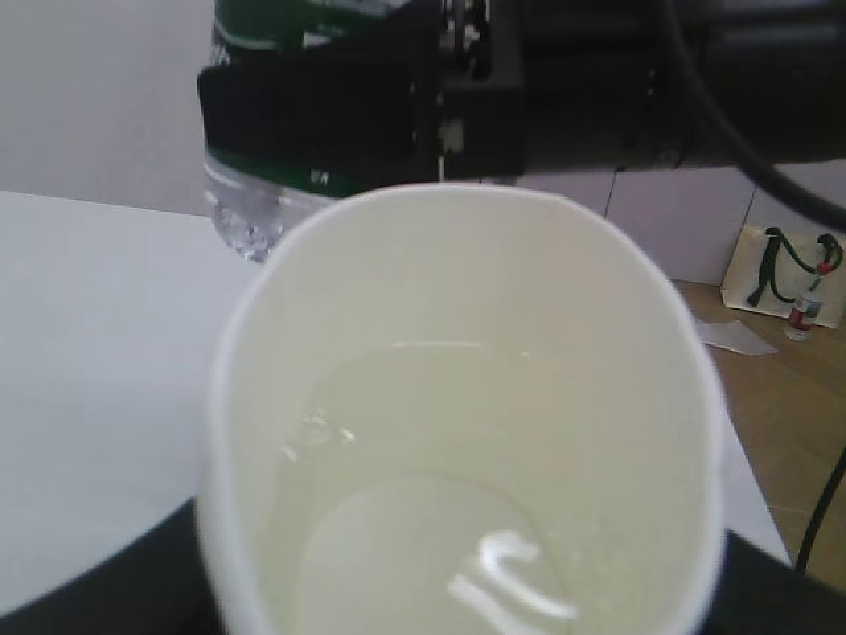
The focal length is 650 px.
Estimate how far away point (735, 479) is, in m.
0.304
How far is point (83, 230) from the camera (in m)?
0.460
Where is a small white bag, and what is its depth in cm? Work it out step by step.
Pixel: (787, 271)
Edge pixels: (779, 317), (796, 233)
Size in pixels = √((796 − 779)² + (317 − 233)²) = 86 px
Physical size ≈ 27.0 cm
Depth = focal length × physical size / size in pixels = 650 × 27.0 / 86 = 204.1 cm
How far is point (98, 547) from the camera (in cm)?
23.7
